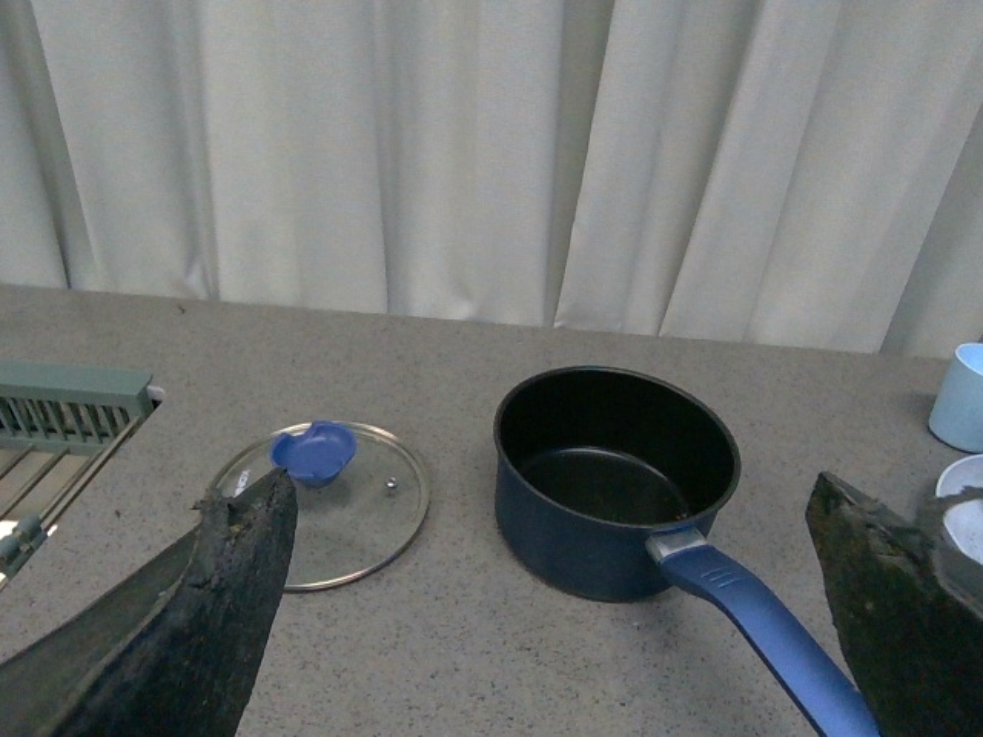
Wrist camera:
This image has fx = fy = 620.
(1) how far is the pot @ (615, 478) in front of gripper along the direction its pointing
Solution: Roughly 318 mm
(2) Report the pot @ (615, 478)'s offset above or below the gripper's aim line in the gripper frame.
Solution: Down: 258 mm
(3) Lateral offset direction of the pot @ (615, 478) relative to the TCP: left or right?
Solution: Right
